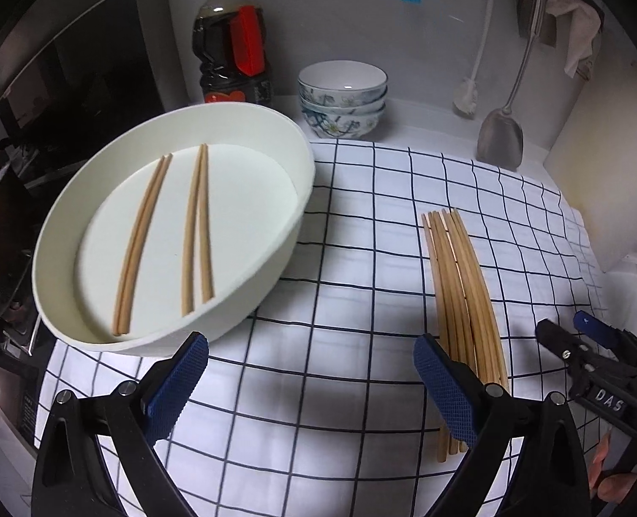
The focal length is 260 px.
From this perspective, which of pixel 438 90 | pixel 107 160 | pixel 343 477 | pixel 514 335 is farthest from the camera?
pixel 438 90

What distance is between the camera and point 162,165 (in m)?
0.270

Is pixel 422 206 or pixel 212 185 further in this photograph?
pixel 422 206

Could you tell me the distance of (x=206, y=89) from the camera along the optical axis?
0.260 m

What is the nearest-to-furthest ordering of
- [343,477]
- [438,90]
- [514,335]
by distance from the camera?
[343,477]
[514,335]
[438,90]

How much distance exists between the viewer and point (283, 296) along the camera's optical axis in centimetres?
21.1

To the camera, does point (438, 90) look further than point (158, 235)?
Yes

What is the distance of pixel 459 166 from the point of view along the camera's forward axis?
293mm

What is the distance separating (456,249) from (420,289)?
0.218ft

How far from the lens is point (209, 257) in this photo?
20.2cm

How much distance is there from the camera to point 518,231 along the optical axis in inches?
10.38

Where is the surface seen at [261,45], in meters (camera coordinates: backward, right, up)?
(-0.225, -0.065, 0.252)

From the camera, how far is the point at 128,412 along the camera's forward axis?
50mm

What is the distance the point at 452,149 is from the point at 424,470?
426 millimetres

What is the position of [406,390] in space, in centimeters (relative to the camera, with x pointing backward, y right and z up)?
(-17.1, 6.8, -10.0)

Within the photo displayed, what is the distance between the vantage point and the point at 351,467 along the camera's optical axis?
13.7cm

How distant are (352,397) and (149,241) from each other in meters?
0.224

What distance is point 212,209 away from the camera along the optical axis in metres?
0.231

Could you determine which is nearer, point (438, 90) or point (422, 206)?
point (422, 206)

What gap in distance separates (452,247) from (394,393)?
0.512ft

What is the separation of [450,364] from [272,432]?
0.135m

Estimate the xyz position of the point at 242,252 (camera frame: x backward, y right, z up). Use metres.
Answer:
(-0.206, -0.062, 0.005)

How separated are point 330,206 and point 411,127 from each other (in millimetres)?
252
